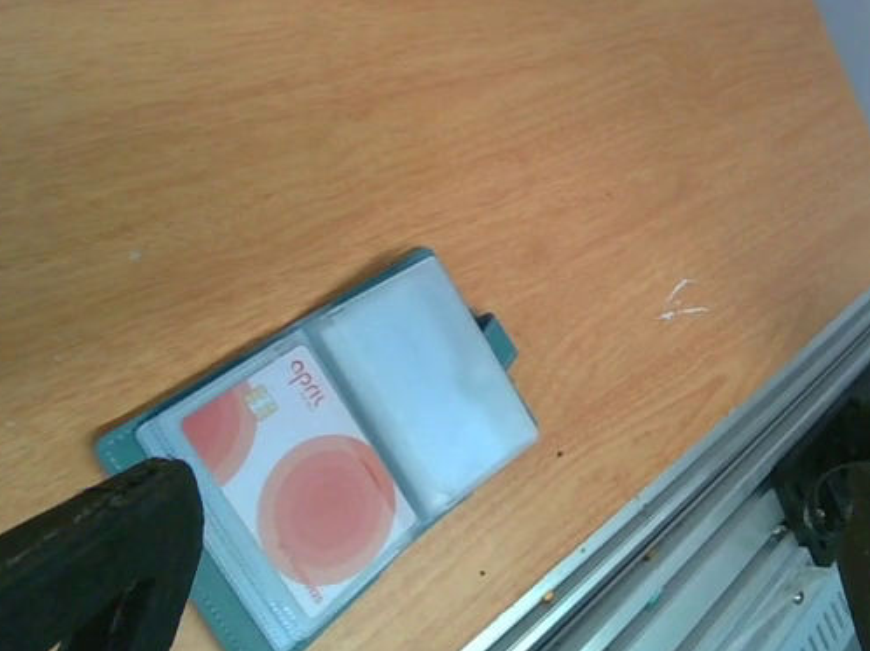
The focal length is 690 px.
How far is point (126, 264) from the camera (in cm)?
24.9
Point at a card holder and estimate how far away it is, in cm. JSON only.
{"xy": [336, 456], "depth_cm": 26.4}
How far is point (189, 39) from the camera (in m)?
0.285
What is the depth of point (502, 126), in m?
0.376
